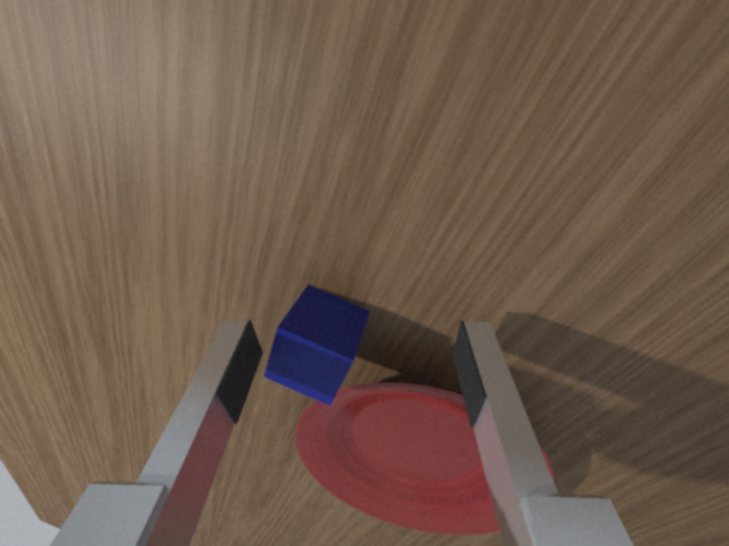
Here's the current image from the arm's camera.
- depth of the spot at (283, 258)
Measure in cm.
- Approx. 15.1cm
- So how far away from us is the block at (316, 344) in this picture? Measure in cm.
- Approx. 12.6cm
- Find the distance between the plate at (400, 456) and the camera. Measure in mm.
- Approx. 206mm
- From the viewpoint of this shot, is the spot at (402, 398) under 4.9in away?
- No
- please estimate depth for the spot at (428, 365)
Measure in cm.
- Approx. 16.5cm
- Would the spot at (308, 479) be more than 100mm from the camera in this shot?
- Yes
